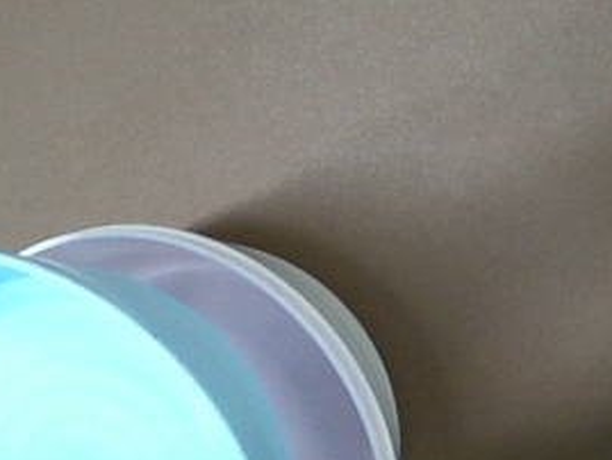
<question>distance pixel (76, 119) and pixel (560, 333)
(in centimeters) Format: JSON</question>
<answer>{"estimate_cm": 14}</answer>
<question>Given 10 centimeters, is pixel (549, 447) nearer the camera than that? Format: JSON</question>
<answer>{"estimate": false}</answer>
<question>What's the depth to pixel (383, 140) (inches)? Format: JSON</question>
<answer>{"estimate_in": 9}</answer>
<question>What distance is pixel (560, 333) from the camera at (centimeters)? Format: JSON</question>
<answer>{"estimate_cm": 21}</answer>
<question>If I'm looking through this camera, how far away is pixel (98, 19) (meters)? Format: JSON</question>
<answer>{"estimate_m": 0.25}</answer>
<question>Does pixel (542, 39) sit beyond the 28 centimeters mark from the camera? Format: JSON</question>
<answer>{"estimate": false}</answer>
